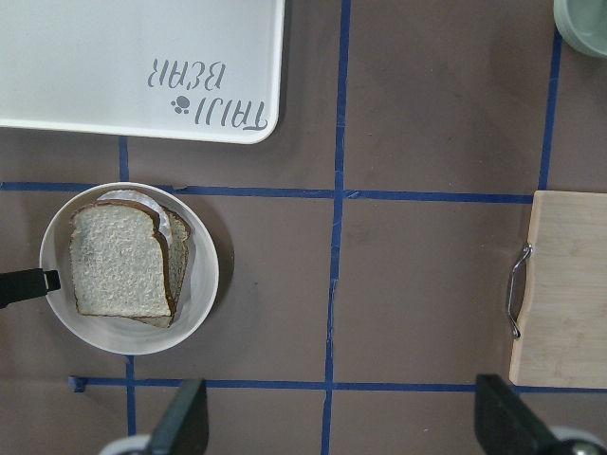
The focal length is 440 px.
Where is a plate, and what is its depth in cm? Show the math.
Location: (120, 336)
Opposite edges: (129, 183), (129, 354)
Apparent size = 354 - 183 = 171 px
True size: about 19.6 cm
Depth = focal length * true size / apparent size = 440 * 19.6 / 171 = 50.4 cm
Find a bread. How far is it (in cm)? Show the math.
Location: (119, 248)
Opposite edges: (113, 200), (126, 316)
Apparent size = sqrt((126 - 113)^2 + (316 - 200)^2) = 117 px
True size: about 13.1 cm
Depth = focal length * true size / apparent size = 440 * 13.1 / 117 = 49.3 cm
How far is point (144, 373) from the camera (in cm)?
53.9
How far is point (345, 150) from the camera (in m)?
0.498
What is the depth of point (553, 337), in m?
0.525
